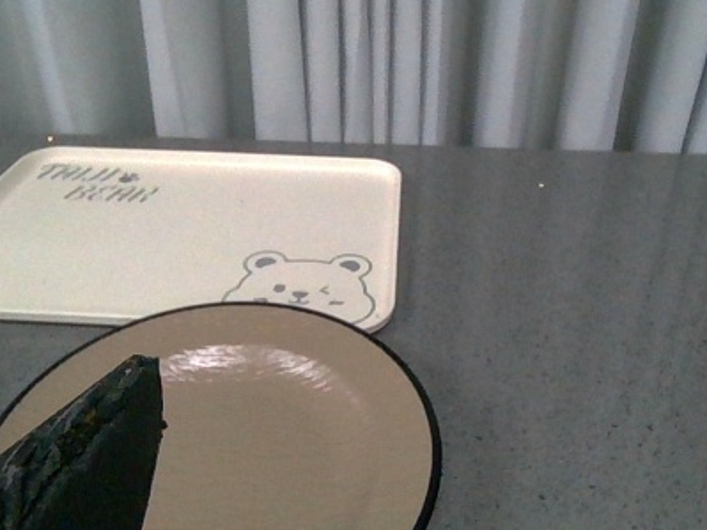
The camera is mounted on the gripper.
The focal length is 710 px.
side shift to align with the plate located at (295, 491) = Left 4.9cm.
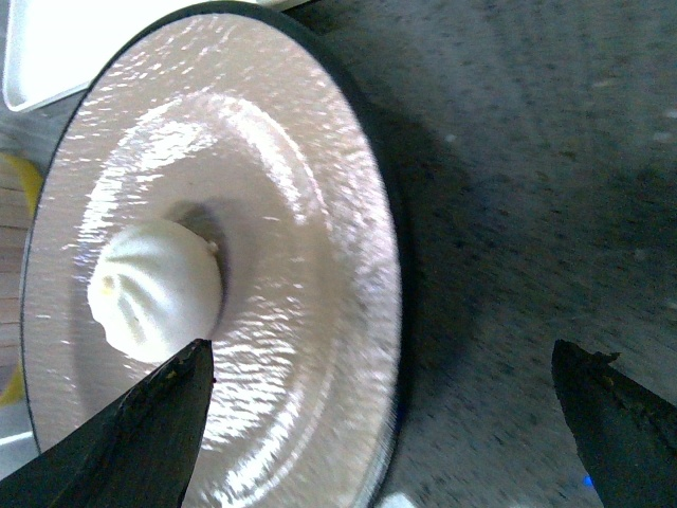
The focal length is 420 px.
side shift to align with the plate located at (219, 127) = Left 5.6cm.
